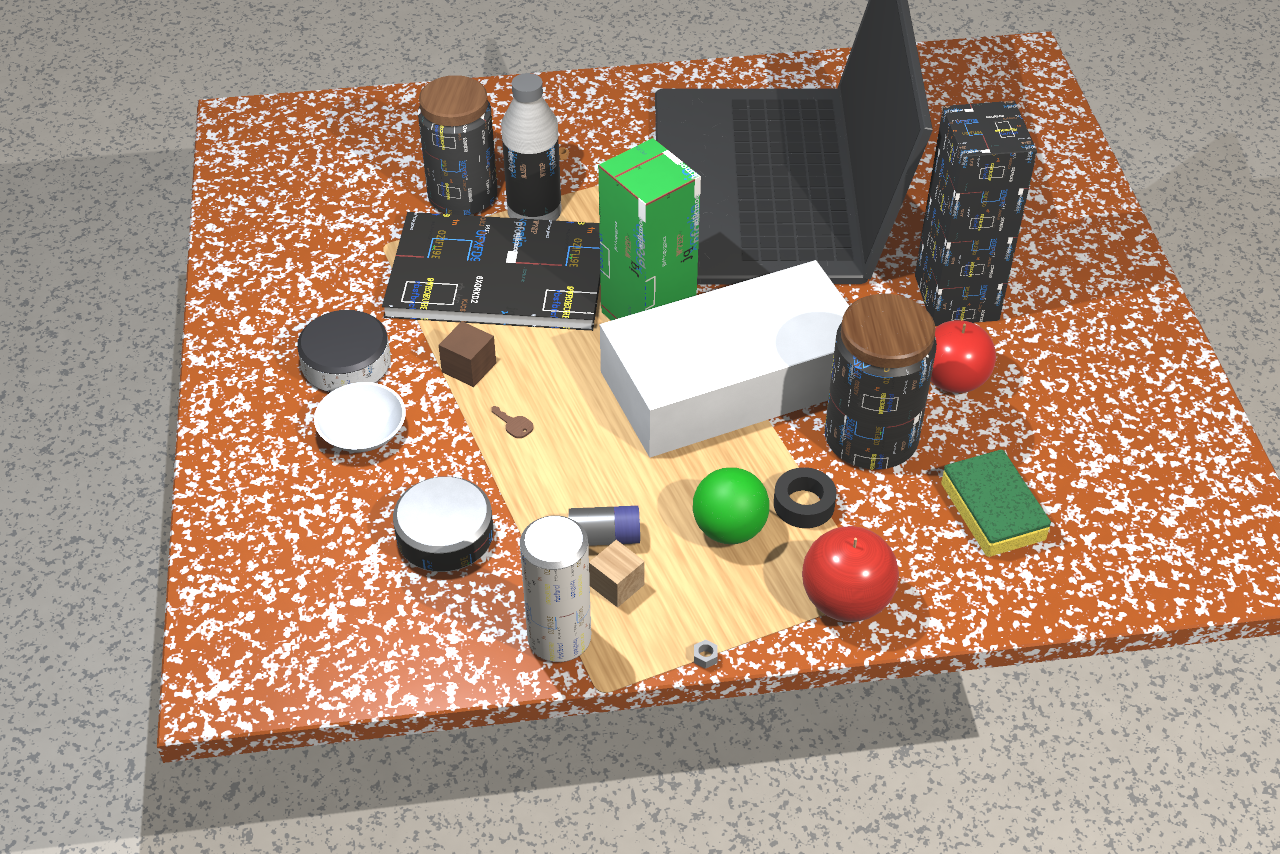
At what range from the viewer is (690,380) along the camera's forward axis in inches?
59.83

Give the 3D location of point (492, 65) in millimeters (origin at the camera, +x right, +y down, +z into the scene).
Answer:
(-278, -681, 3189)

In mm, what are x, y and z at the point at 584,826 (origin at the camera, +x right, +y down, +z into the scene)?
(-70, 501, 2126)

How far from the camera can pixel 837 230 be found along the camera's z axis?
5.689 feet

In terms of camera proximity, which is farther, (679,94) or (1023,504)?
(679,94)

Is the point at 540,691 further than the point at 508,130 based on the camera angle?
No

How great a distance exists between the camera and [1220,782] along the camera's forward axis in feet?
7.12

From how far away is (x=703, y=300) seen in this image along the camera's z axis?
1.59m

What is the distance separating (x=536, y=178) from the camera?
170.7 centimetres

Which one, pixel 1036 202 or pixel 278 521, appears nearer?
pixel 278 521

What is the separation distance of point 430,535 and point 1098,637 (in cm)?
56.8

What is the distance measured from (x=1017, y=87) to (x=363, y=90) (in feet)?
2.43

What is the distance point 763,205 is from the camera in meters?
1.76

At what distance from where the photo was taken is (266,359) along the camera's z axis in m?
1.63

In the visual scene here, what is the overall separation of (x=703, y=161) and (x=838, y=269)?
0.21 m

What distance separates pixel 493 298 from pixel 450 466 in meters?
0.21

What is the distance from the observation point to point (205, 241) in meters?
1.74
